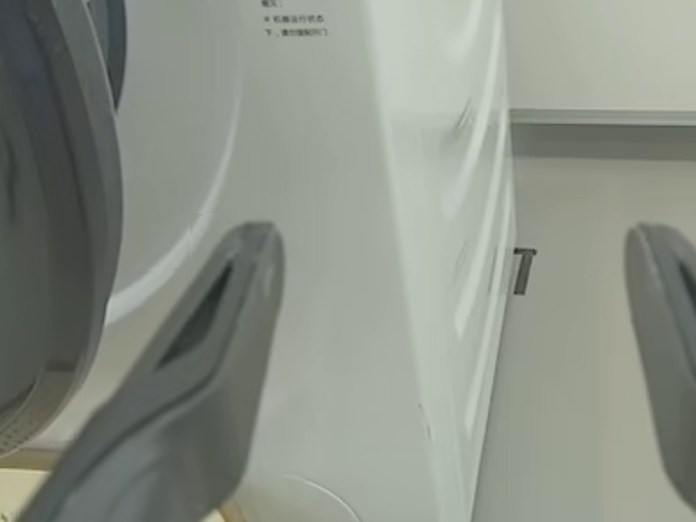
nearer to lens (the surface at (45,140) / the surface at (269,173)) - the surface at (45,140)
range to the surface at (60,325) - 14.8 in
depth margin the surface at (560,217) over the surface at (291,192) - 22.8 in
